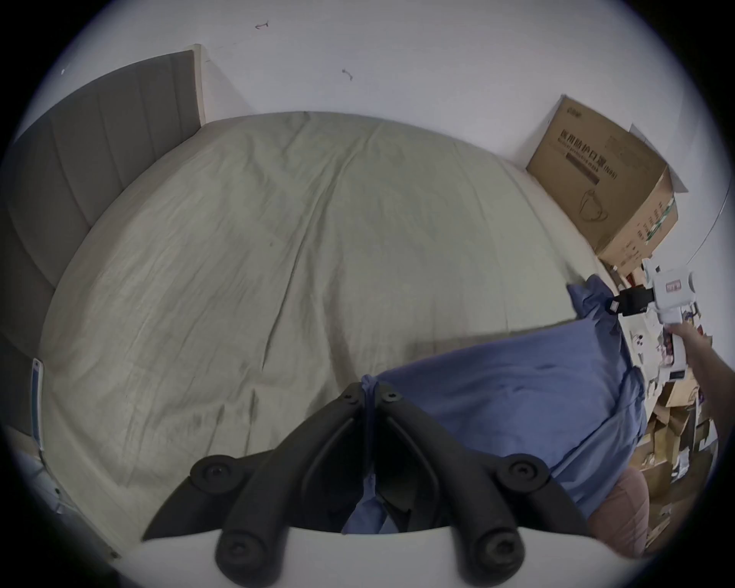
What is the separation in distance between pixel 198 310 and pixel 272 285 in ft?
0.267

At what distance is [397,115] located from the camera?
0.652m

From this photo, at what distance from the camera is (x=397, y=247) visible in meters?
0.256

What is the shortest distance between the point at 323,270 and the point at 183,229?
214 millimetres

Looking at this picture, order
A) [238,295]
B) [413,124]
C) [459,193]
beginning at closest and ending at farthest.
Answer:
[238,295] → [459,193] → [413,124]

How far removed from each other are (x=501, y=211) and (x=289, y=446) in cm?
50.1

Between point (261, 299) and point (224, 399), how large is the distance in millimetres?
96

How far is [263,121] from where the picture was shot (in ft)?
1.659

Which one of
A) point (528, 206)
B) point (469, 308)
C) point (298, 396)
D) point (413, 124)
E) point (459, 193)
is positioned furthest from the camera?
point (413, 124)

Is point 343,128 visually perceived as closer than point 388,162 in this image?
No

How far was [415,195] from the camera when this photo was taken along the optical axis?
33.5cm

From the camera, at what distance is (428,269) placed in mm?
246

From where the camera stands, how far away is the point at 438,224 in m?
0.299

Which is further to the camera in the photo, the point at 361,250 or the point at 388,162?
the point at 388,162

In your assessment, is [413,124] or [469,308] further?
[413,124]

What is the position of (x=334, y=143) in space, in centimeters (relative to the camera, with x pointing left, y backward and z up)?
(7.7, -41.5, 34.5)

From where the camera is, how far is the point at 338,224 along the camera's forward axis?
0.259 m

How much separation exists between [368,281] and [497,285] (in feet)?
0.570

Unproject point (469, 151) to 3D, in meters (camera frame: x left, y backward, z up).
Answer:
(-0.369, -0.621, 0.519)

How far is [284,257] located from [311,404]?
0.489 ft

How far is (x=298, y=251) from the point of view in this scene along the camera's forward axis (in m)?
0.227

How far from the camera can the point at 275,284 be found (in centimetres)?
20.0

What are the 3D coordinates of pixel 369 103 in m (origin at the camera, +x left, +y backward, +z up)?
(-0.006, -0.611, 0.721)
